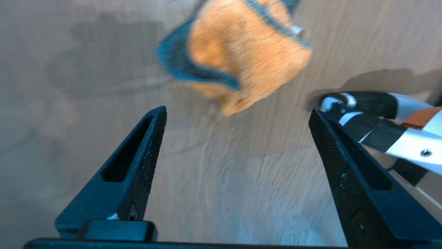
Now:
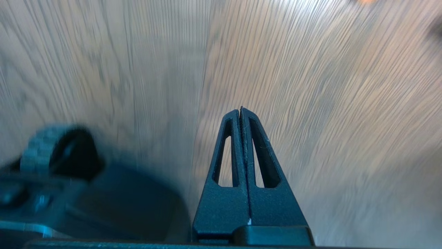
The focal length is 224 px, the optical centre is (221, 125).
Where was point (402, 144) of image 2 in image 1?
[317, 185]
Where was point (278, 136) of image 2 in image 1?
[200, 227]
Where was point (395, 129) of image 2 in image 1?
[307, 179]
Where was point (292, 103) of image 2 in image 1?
[201, 201]
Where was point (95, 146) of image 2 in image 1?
out of view
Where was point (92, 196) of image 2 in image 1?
out of view
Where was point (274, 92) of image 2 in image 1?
[177, 201]
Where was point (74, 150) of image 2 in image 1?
out of view
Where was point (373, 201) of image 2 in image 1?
[310, 226]
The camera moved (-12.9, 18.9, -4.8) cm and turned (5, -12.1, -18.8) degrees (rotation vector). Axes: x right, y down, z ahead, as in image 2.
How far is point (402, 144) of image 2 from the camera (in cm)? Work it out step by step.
Match in image 1: (317, 185)
Lens distortion: small
With the camera's turn undone = (317, 185) rotated by (-5, 12.1, 18.8) degrees = (350, 255)
Shift in y = 255 - 144 = 111 px
Pixels from centre = 255 - 125 = 130 px
Depth = (focal length * move down - pixels from centre * move ahead) / shift = (224 * 18.9 - 130 * (-4.8)) / 111 = (4233.6 - (-624)) / 111 = 4857.6 / 111 = 43.8 cm
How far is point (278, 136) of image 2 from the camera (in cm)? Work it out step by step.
Match in image 1: (200, 227)
Lens distortion: small
With the camera's turn undone = (200, 227) rotated by (-5, 12.1, 18.8) degrees = (211, 245)
Shift in y = 245 - 136 = 109 px
Pixels from centre = 245 - 125 = 120 px
Depth = (focal length * move down - pixels from centre * move ahead) / shift = (224 * 18.9 - 120 * (-4.8)) / 109 = (4233.6 - (-576)) / 109 = 4809.6 / 109 = 44.1 cm
